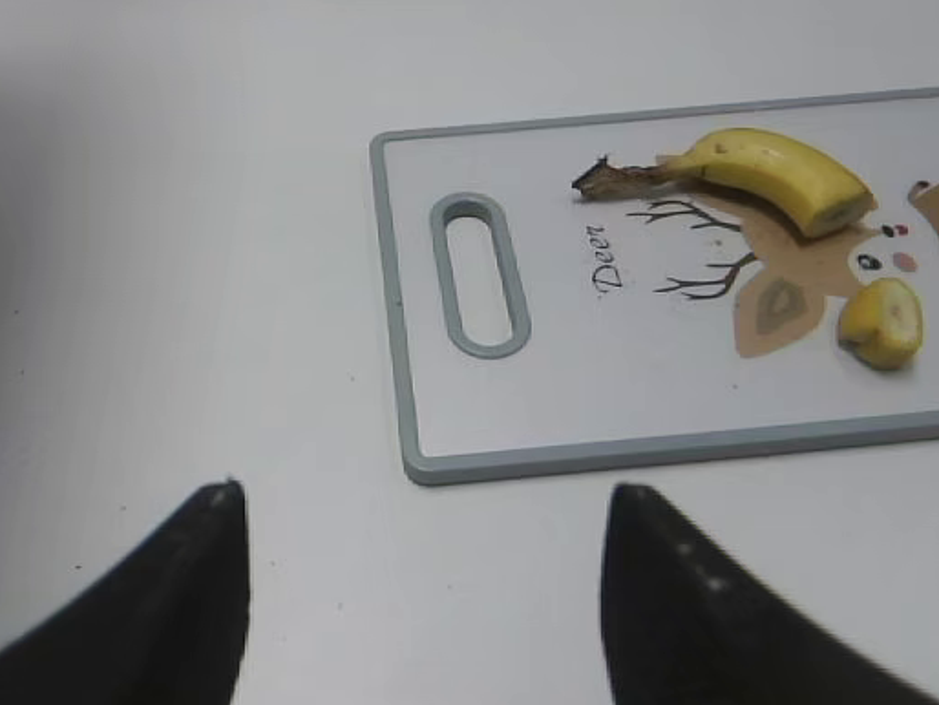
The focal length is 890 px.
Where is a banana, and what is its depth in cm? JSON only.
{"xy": [881, 322], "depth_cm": 39.9}
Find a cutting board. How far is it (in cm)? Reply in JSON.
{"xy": [669, 320], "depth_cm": 42.8}
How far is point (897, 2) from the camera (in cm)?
60.6
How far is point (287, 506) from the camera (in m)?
0.375
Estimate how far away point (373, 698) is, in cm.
32.5
